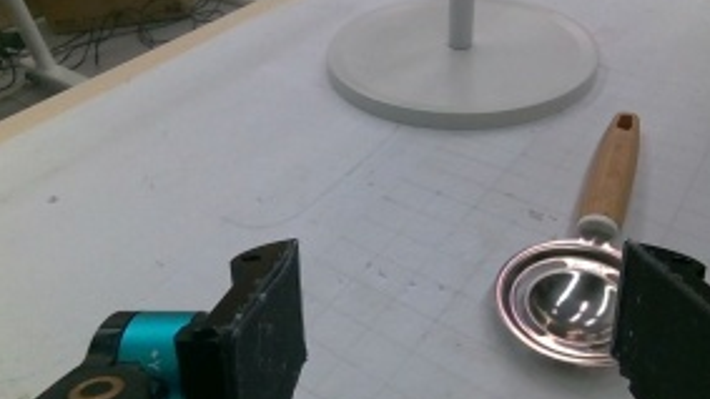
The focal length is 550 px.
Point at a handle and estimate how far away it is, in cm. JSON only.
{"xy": [610, 171], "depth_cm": 29.1}
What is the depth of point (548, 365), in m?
0.229
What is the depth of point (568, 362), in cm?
21.5
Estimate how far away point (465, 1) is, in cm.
39.6
